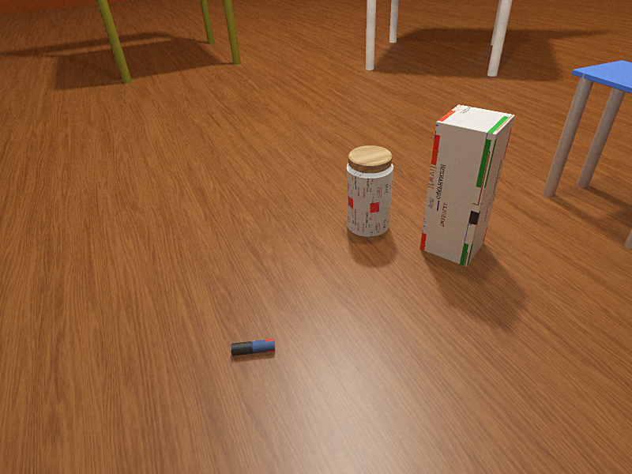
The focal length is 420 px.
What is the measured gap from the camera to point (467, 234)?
562 mm

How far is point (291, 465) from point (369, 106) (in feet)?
3.049

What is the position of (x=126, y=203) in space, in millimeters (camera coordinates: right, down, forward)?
(-351, -62, 775)

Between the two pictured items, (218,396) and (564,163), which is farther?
(564,163)

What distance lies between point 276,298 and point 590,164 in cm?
58.3

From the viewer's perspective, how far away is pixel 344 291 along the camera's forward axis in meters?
0.565

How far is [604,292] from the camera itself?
54.0 cm

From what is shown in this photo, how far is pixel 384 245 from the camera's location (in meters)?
0.640

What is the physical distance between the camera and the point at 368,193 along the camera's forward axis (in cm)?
60.2

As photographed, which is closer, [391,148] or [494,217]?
[494,217]

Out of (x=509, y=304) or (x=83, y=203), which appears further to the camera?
(x=83, y=203)

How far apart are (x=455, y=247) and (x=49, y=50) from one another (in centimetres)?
202.9

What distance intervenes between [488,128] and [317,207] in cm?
32.6

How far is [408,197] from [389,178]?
0.510 feet

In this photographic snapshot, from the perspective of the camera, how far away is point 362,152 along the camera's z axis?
60.9cm

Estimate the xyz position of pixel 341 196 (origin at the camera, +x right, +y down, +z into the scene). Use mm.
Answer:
(47, -74, 758)

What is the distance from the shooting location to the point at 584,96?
617mm

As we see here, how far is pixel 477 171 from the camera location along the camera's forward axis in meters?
0.508

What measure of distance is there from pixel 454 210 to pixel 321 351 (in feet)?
0.832

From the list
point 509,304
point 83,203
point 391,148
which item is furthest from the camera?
point 391,148

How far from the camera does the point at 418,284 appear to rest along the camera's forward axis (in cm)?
56.8

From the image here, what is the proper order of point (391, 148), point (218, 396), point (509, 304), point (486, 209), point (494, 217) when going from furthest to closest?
1. point (391, 148)
2. point (494, 217)
3. point (486, 209)
4. point (509, 304)
5. point (218, 396)

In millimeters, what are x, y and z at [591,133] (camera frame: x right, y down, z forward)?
(601, -225, 913)
